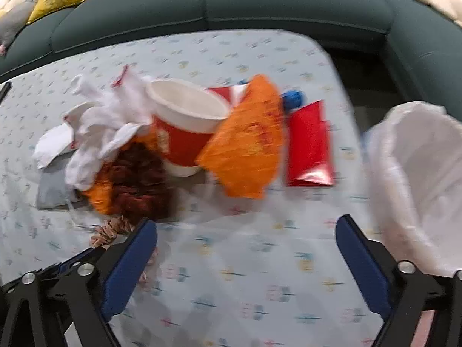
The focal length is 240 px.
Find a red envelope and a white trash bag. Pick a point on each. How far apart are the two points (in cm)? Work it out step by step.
Red envelope: at (309, 163), depth ≈ 22.4 cm
White trash bag: at (435, 192), depth ≈ 33.5 cm
Gap in the image plane ≈ 30.2 cm
Depth gap = 33.5 − 22.4 = 11.1 cm
Straight-line distance = √(gap in the image plane² + depth gap²) = √(30.2² + 11.1²) = 32.2 cm
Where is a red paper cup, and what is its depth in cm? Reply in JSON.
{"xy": [188, 112], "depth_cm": 18.2}
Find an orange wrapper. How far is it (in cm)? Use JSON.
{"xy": [242, 153], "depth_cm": 18.3}
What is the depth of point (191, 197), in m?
0.237
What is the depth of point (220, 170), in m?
0.177
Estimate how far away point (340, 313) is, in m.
0.174
